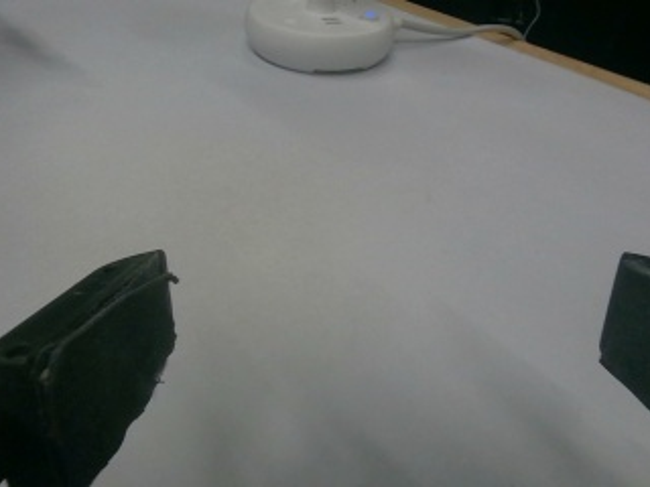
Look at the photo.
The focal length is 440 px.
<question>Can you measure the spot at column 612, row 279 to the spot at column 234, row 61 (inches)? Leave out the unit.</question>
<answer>11.3</answer>
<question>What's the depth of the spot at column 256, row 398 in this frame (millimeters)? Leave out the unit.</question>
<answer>143</answer>
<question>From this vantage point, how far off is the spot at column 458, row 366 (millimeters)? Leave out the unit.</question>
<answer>156</answer>
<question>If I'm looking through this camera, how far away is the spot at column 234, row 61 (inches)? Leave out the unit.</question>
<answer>13.1</answer>
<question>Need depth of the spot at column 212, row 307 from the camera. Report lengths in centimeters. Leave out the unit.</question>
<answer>16.9</answer>
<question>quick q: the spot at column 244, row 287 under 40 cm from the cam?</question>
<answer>Yes</answer>
